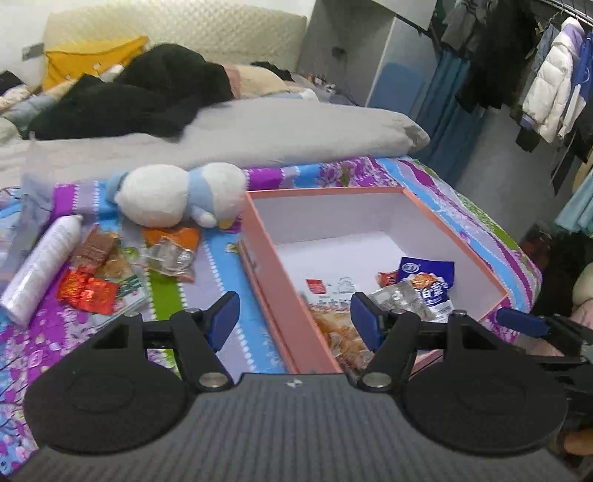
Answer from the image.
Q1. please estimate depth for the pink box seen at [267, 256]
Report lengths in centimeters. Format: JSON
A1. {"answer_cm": 34.0}

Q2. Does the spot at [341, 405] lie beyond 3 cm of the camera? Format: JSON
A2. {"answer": true}

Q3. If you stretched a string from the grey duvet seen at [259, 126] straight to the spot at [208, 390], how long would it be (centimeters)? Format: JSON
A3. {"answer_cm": 79.0}

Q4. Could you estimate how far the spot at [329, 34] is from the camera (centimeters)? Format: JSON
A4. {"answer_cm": 178.4}

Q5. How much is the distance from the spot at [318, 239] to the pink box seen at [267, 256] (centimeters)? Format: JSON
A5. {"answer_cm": 20.9}

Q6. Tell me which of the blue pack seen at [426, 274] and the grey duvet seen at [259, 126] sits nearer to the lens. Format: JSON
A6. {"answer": "blue pack"}

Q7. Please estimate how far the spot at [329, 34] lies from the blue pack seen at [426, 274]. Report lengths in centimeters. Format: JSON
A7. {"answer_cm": 211.9}

